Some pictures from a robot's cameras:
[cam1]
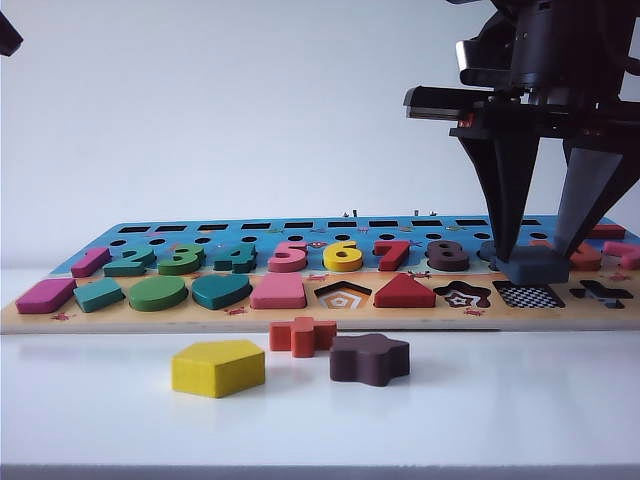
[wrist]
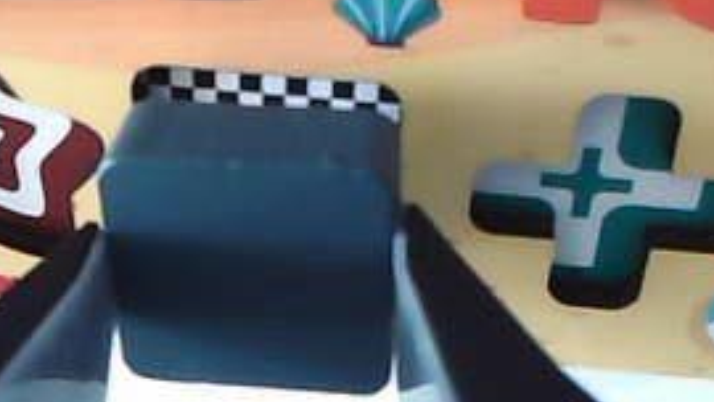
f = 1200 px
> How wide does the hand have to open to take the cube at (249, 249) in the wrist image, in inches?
1.3 inches
